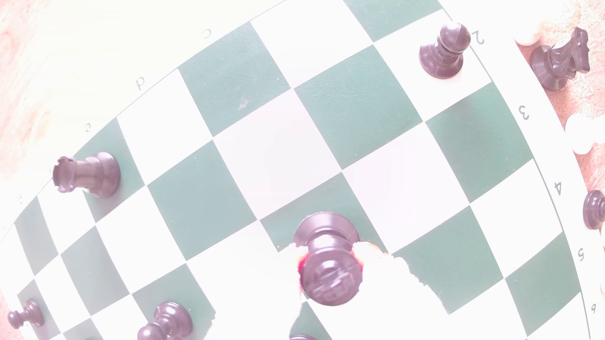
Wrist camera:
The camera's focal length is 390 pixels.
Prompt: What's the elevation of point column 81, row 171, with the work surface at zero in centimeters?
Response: Its height is 2.5 centimetres.

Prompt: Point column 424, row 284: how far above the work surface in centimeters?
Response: Its height is 0.0 centimetres.

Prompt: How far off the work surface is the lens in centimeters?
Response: It's 14.9 centimetres up.

